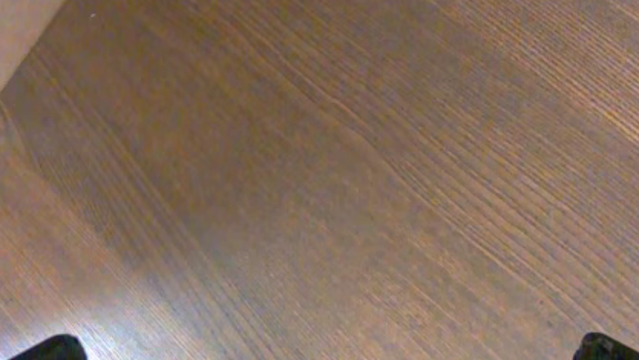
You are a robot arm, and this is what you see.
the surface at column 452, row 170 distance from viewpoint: 319 millimetres
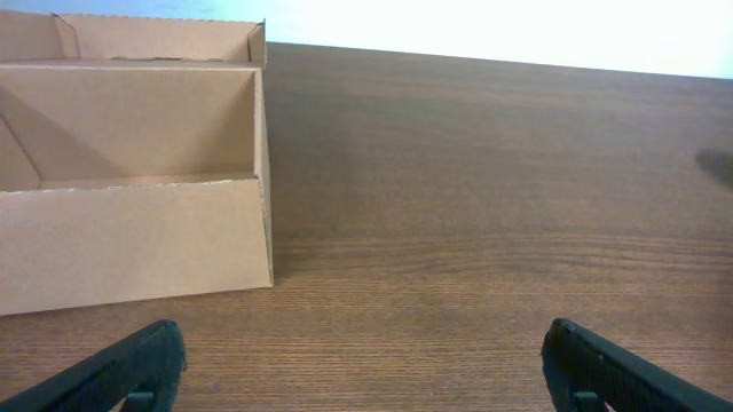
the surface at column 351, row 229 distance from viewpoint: 315 millimetres
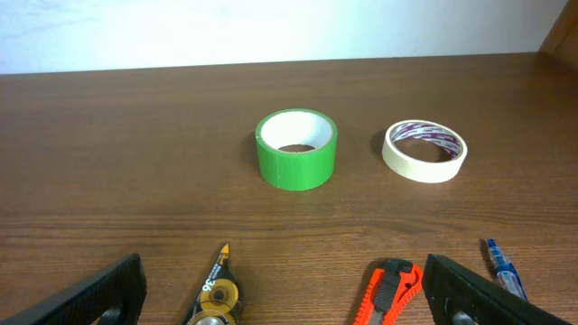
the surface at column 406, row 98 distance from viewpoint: 471 millimetres
